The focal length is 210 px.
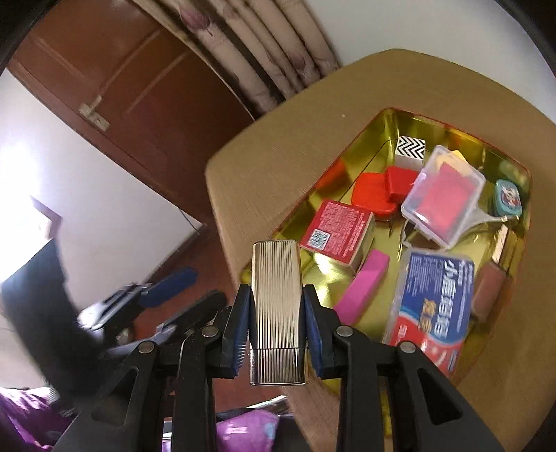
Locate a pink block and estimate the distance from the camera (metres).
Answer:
[363, 287], 0.142 metres

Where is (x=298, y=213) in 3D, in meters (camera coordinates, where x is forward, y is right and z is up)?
(0.178, 0.017, 0.018)

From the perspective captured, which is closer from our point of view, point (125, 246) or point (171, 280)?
point (171, 280)

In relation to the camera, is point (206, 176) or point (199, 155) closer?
point (206, 176)

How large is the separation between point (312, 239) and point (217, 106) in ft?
2.687

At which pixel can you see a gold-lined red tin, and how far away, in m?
[378, 124], 0.181 m

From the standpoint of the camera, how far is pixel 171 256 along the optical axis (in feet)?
4.267

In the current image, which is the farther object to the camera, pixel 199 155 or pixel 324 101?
pixel 199 155

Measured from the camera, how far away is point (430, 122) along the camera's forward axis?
0.149 metres

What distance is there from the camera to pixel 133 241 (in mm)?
1130

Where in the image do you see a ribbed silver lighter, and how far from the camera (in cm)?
[276, 299], 10.7 cm

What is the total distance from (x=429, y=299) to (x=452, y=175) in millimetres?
94

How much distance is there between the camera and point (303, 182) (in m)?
0.271

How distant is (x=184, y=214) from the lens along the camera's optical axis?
117.1 centimetres

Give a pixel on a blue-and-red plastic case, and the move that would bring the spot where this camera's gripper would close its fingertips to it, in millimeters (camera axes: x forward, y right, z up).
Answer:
(432, 306), offset (-26, 96, -8)

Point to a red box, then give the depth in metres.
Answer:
[335,231], 0.155 metres

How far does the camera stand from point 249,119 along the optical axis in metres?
0.778

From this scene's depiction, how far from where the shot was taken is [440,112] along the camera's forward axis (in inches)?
8.07

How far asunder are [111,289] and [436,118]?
6.548 ft

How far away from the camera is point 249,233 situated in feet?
0.917

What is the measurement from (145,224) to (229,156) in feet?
3.216

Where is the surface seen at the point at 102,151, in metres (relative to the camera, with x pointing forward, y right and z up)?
(0.713, -0.845, 0.403)
